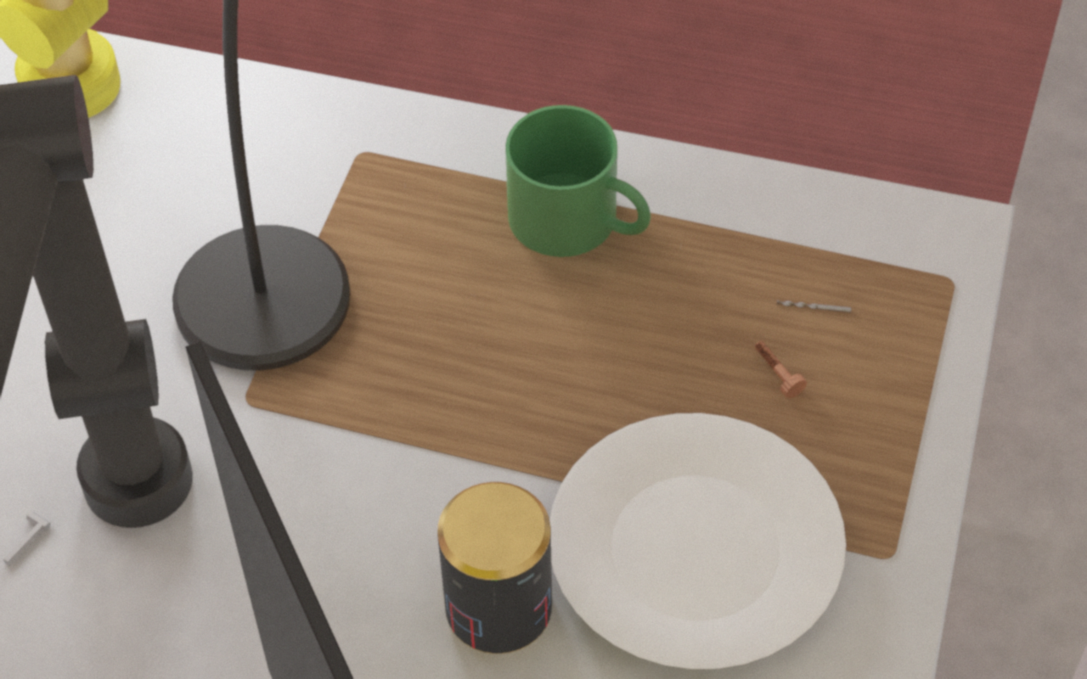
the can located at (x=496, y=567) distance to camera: 1.3 m.
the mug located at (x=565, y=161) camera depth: 1.6 m.
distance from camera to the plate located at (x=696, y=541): 1.4 m.
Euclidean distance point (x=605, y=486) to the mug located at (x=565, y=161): 0.3 m.
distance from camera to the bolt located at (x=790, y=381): 1.5 m.
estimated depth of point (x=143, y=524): 1.5 m.
